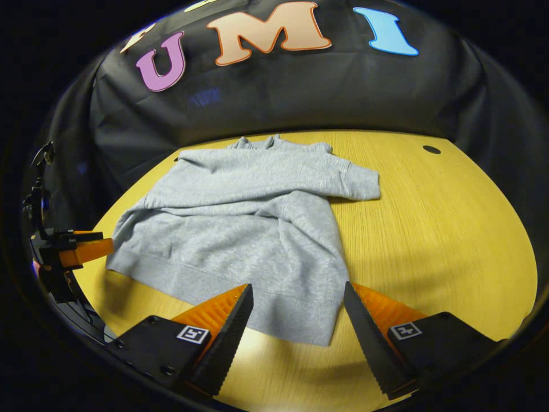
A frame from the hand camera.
Query: Guess how far the spot at (142, 181) is from the lens.
A: 26.7 cm
B: 58.3 cm
C: 39.4 cm
Result: B
Query: Guess how far the spot at (253, 253) is from the lens.
A: 41.6 cm
B: 22.4 cm
Result: B
Query: Guess how far the spot at (292, 169) is from the lens.
A: 18.2 cm
B: 10.1 cm
C: 32.9 cm
D: 59.6 cm
Result: C
Query: Guess how far the spot at (221, 275) is from the lens.
A: 42.0 cm
B: 20.7 cm
C: 85.3 cm
Result: B
Query: Guess how far the spot at (139, 224) is from the lens.
A: 17.9 cm
B: 32.3 cm
Result: B
Query: Guess how far the spot at (297, 173) is from the lens.
A: 66.0 cm
B: 30.9 cm
Result: B
Query: camera to the spot at (360, 321) distance pls
A: 1.6 cm
B: 4.9 cm
C: 8.5 cm
D: 2.8 cm
Result: C
Query: Report the point-to-point distance between the spot at (253, 253) and the spot at (292, 169).
A: 32.0 cm
B: 11.1 cm
C: 54.4 cm
D: 18.9 cm
Result: D
